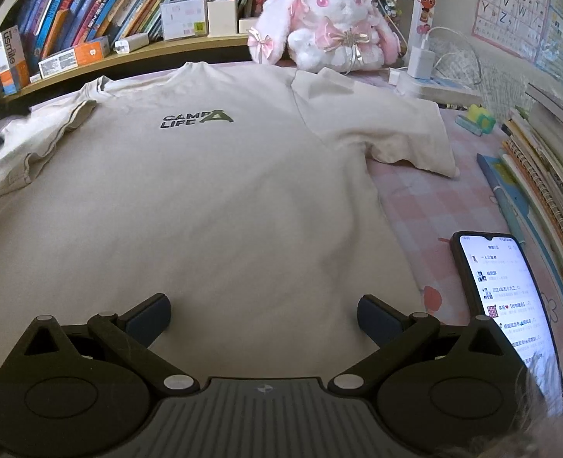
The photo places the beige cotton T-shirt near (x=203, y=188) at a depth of 205 millimeters.
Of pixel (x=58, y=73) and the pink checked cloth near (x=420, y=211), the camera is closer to the pink checked cloth near (x=420, y=211).
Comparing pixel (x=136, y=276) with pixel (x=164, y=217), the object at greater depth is pixel (x=164, y=217).
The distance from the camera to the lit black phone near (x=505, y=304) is 140 millimeters.
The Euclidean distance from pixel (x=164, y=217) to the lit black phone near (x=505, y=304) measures 236 millimeters.
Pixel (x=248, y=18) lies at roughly 415 millimeters from the camera.
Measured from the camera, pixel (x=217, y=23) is 405 millimeters away.
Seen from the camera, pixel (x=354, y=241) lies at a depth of 181 millimeters.
